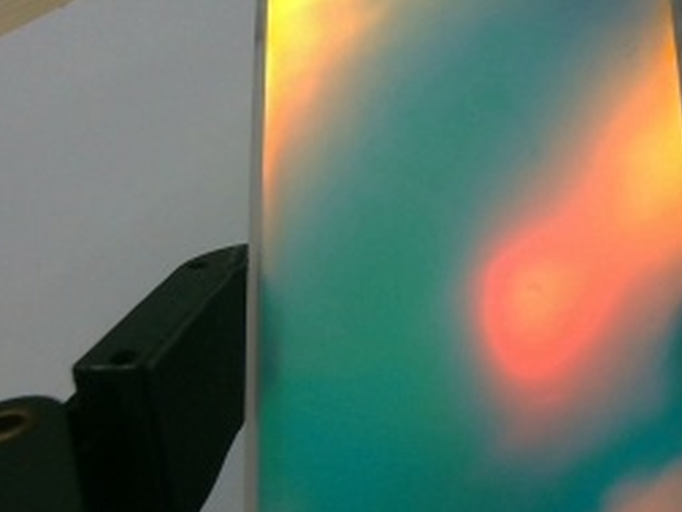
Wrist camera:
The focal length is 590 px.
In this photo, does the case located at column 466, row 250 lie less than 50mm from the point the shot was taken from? nope
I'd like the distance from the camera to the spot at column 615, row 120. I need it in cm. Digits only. 7.8
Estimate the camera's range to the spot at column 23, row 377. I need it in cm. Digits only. 21.5
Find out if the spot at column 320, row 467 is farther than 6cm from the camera yep
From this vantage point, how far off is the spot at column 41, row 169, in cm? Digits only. 28.0
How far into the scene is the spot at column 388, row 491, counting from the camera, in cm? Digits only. 7.5
